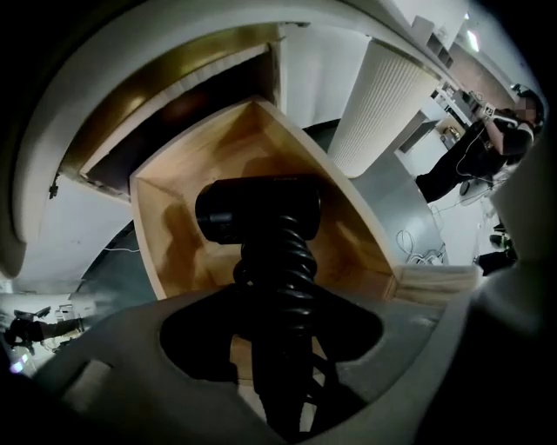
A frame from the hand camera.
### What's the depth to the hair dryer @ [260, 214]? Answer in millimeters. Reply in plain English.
About 120 mm.

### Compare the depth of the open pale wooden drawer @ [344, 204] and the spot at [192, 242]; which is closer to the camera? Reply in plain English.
The open pale wooden drawer @ [344, 204] is nearer the lens.

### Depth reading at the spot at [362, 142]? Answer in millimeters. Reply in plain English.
The spot at [362, 142] sits about 502 mm away.

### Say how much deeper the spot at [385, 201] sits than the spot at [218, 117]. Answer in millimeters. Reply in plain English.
That's about 598 mm.

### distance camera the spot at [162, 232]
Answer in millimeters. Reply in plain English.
Looks like 146 mm.

